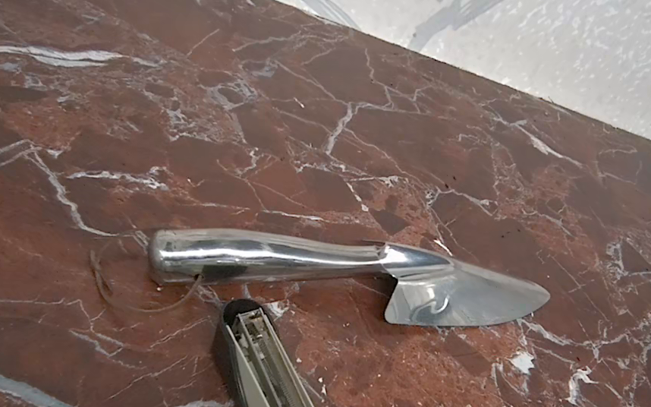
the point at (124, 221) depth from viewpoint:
29 centimetres.
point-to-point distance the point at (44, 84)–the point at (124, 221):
12 centimetres.
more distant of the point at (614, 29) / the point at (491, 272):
The point at (614, 29).
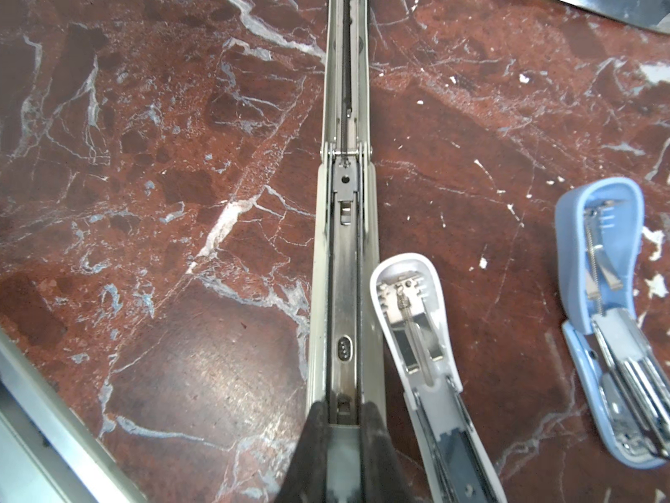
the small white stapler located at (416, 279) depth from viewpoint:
11 centimetres.
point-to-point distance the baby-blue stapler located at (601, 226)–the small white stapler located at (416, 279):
8 centimetres.
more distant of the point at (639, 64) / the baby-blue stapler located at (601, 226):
The point at (639, 64).
